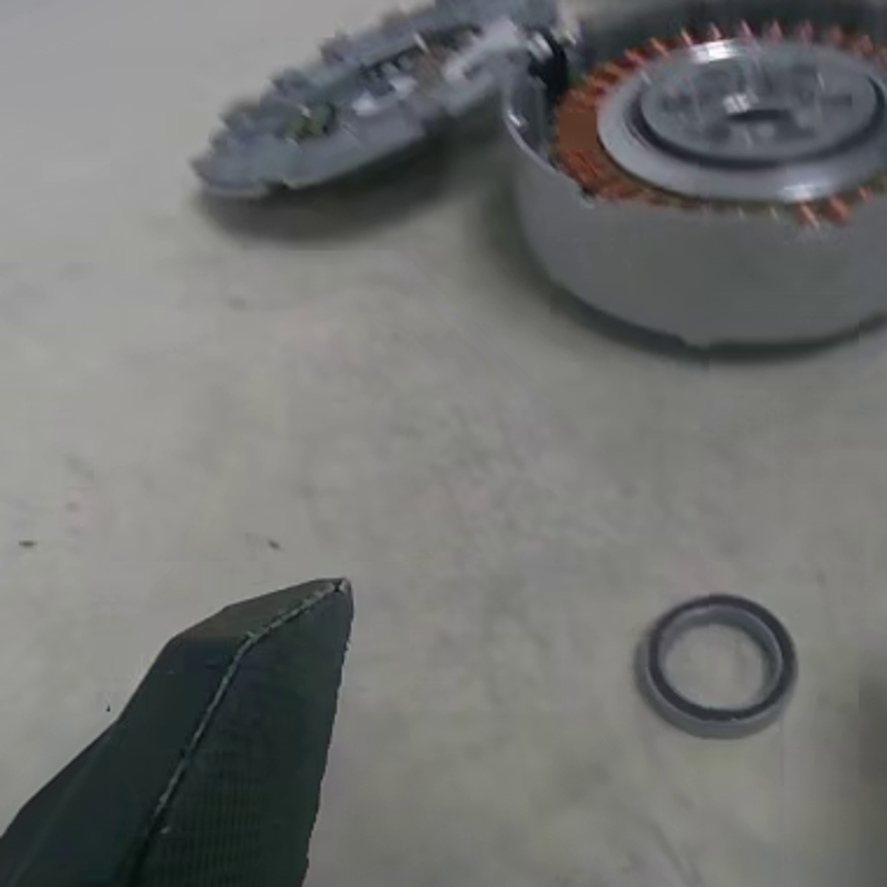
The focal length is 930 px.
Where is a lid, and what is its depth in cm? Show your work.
Location: (396, 80)
Endpoints: (197, 174), (558, 7)
Size in pixels = √((558 - 197)² + (174 - 7)²) = 398 px
Actual size ≈ 8.7 cm
Distance = focal length × actual size / size in pixels = 930 × 8.7 / 398 = 20.3 cm
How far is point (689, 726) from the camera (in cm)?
11.7
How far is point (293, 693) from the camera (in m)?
0.090
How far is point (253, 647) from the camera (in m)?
0.080
